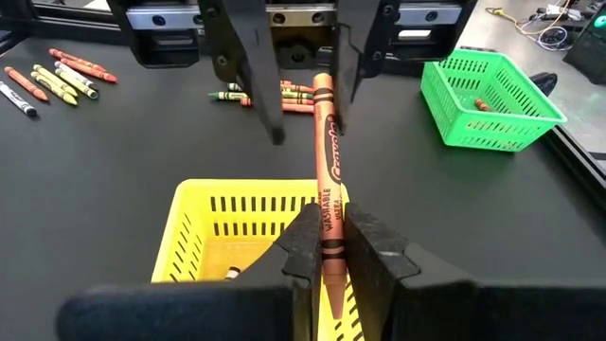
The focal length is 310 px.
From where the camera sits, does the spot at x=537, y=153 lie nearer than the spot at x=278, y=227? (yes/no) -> No
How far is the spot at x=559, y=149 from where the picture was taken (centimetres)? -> ~35.5 cm
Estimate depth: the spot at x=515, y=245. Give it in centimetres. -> ~26.4 cm
